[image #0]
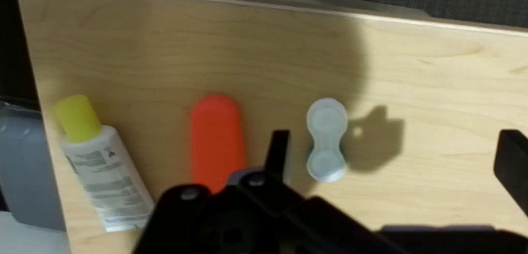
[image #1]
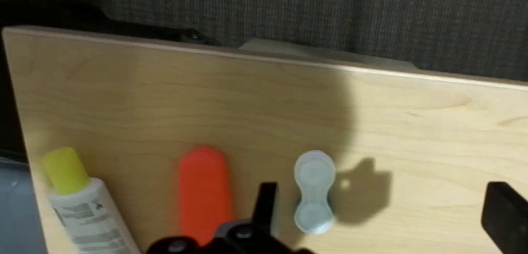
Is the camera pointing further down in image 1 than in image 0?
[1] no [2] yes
1
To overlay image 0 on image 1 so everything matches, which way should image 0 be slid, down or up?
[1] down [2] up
1
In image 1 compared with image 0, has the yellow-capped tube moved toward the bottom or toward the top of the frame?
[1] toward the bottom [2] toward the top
1
